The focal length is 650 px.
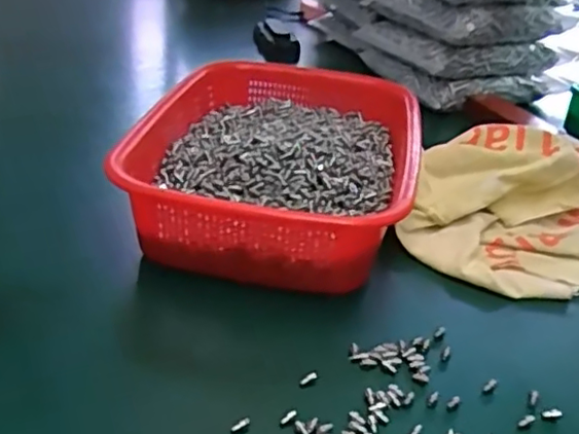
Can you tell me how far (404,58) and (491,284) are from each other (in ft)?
1.312

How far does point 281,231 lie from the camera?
0.411 meters

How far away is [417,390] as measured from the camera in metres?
0.371

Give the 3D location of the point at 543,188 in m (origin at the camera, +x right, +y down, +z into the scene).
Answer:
(0.208, -0.023, 0.533)

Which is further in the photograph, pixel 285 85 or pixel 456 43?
pixel 456 43

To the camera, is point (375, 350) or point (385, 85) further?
point (385, 85)

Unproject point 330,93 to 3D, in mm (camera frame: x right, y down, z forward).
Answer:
(40, -121, 638)

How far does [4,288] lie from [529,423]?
0.341 metres

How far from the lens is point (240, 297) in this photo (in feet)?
1.437

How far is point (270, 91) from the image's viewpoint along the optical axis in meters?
0.640

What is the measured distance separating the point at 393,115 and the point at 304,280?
0.247 metres

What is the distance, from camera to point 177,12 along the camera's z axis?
125.8 centimetres

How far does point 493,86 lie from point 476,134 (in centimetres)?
27.6

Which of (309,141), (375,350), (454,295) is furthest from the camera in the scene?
(309,141)

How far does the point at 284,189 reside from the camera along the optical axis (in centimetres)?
46.1

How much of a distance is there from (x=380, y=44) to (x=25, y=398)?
0.649 metres

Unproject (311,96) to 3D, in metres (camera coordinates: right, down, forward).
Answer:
(0.021, -0.119, 0.643)

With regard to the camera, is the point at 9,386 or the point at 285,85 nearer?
the point at 9,386

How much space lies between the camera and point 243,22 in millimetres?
1213

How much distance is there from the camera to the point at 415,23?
0.778m

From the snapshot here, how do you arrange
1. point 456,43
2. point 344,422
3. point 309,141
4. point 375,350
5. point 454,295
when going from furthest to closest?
point 456,43 > point 309,141 > point 454,295 > point 375,350 > point 344,422

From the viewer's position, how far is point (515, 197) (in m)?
0.534

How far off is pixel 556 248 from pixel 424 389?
0.651ft
